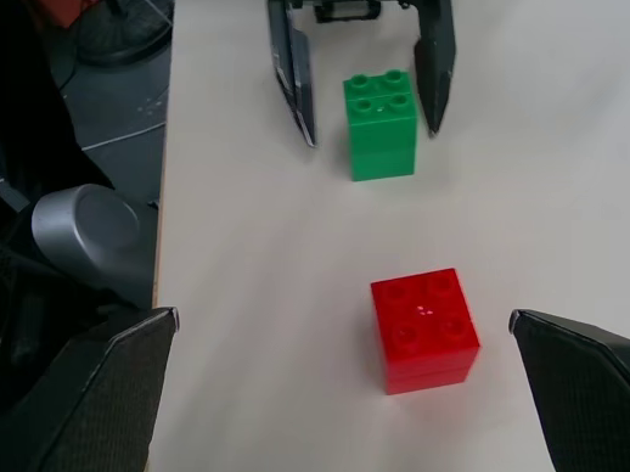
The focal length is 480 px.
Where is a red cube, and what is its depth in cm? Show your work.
Position in the image: (423, 327)
Opposite edges: (379, 339), (473, 322)
Size in pixels = √((473 − 379)² + (339 − 322)²) = 96 px
Physical size ≈ 3.1 cm
Distance = focal length × physical size / size in pixels = 480 × 3.1 / 96 = 15.5 cm
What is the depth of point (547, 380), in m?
0.089
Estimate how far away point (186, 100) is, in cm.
30.3
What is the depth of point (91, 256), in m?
0.369
